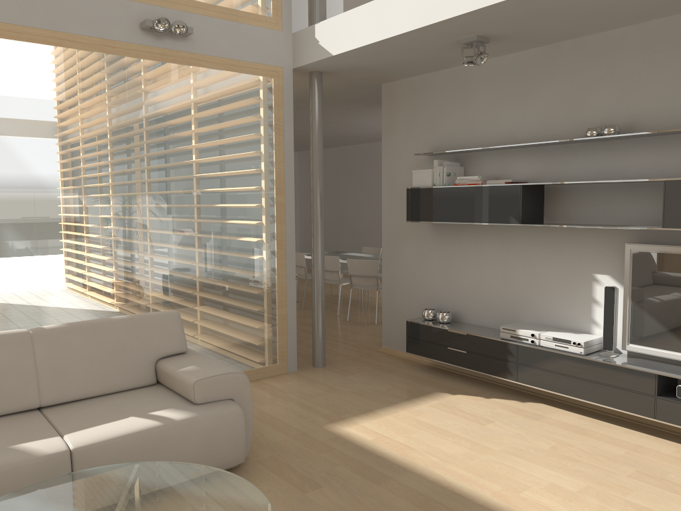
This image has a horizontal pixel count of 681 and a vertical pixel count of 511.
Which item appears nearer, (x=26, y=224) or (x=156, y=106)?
(x=26, y=224)

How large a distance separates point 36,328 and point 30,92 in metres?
1.64

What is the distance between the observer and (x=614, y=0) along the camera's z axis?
349 centimetres

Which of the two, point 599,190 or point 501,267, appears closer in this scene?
point 599,190

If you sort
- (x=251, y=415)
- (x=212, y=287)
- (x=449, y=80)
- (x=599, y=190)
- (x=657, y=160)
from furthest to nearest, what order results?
(x=449, y=80) → (x=212, y=287) → (x=599, y=190) → (x=657, y=160) → (x=251, y=415)

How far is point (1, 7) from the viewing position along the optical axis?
3800 millimetres

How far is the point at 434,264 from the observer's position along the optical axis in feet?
18.1

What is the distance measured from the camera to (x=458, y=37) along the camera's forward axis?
13.9 ft

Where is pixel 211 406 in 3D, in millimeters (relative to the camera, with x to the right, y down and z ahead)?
(-712, 831, 3281)

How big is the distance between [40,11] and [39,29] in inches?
4.7

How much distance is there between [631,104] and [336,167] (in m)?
8.91

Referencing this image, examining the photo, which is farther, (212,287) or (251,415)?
(212,287)

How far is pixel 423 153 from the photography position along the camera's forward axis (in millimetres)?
5268

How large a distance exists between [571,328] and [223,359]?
9.11ft

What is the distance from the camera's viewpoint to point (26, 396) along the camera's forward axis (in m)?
3.18

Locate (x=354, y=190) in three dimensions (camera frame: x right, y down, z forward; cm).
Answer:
(30, -134, 1223)

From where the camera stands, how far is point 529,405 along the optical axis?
4475mm

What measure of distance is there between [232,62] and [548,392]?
365 centimetres

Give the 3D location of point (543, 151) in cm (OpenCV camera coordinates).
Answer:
(156, -80, 456)

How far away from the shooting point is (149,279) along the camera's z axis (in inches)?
178

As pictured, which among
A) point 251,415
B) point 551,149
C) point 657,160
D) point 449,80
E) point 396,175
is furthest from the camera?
point 396,175

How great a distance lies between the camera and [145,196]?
14.6 ft

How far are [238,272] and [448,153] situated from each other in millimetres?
2095
